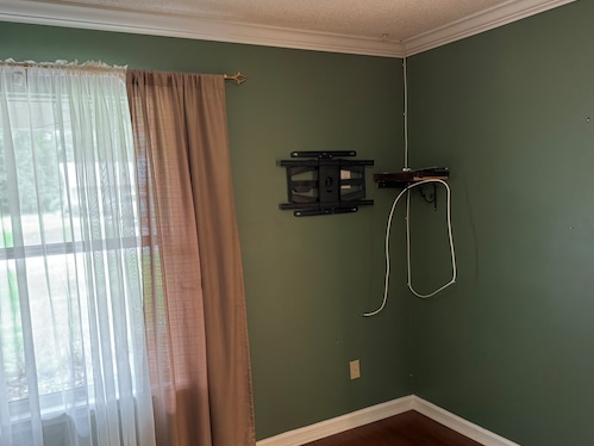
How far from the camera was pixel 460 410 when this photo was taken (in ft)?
10.7

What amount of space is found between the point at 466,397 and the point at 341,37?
88.5 inches

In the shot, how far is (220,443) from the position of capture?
2.86 meters

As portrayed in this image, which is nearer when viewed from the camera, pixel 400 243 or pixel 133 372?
pixel 133 372

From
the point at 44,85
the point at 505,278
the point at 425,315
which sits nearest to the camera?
the point at 44,85

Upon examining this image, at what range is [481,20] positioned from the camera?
288 centimetres

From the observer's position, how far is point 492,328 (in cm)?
300

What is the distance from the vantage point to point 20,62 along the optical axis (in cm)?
241

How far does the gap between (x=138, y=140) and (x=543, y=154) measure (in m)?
1.95

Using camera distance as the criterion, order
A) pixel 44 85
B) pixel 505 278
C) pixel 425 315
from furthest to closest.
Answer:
pixel 425 315 > pixel 505 278 > pixel 44 85

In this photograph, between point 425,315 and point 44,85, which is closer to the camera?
point 44,85

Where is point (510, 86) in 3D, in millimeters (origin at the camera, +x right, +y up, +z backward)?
(1097, 700, -2803)

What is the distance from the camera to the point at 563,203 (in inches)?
102

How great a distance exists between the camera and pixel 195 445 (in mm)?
2803

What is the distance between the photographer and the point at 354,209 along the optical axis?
3340 mm

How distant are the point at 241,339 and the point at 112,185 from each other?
3.35ft

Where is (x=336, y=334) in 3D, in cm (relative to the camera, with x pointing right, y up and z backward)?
(24, -68, -332)

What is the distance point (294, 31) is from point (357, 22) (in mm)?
353

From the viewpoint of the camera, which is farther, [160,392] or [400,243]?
[400,243]

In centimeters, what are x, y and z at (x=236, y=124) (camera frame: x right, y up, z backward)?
(-32, 52, -295)

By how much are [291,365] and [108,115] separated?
1.68 m

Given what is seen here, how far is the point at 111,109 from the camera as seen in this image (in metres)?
2.56

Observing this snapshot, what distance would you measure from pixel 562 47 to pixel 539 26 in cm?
17
